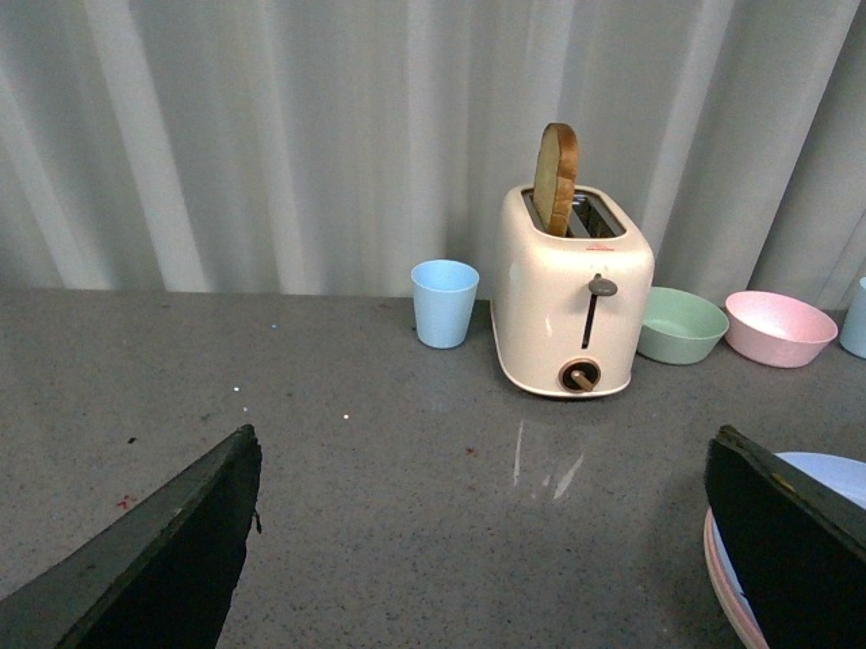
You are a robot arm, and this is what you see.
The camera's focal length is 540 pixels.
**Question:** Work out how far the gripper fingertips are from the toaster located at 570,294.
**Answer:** 40.0 cm away.

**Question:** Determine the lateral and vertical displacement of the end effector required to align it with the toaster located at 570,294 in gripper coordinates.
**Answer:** It's 11.5 cm right and 14.2 cm down.

